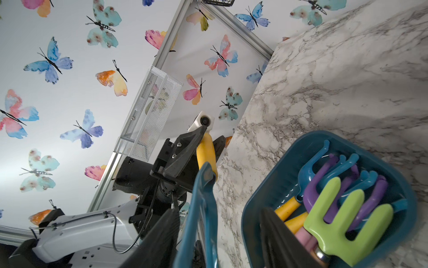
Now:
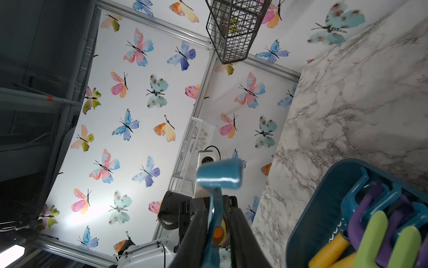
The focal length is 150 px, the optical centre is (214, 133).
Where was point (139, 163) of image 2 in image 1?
[72, 117]
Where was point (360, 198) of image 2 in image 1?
[318, 166]
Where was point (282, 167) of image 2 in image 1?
[243, 139]
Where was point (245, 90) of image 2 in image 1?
[217, 54]
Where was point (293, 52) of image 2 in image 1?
[273, 23]
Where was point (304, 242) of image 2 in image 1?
[259, 205]
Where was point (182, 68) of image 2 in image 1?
[144, 3]
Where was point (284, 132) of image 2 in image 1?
[249, 106]
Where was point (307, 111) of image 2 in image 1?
[275, 88]
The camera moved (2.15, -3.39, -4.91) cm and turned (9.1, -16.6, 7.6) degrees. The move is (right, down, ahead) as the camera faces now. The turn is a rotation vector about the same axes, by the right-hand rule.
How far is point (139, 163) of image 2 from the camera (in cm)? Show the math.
Same point in image 1: (72, 117)
Lens distortion: small
Corrected for the turn = (72, 117) rotated by (-9.1, 16.6, -7.6) degrees = (138, 155)
Disparity in y = 155 - 163 = -8 px, too small to triangulate
Estimated depth ≈ 73.8 cm
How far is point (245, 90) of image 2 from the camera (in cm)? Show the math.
Same point in image 1: (217, 54)
Lens distortion: small, but non-square pixels can throw off triangulation
Estimated depth ≈ 71.2 cm
